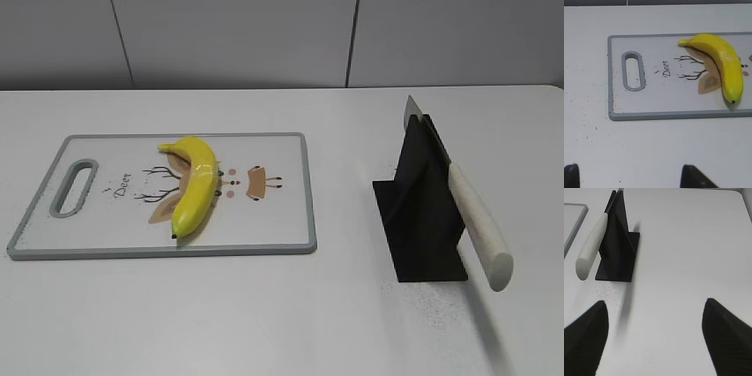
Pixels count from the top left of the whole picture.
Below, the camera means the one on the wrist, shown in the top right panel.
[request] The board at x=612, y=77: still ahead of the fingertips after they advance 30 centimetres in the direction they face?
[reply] yes
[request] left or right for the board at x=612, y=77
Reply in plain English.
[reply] From the hand's current position, the board at x=612, y=77 is to the left.
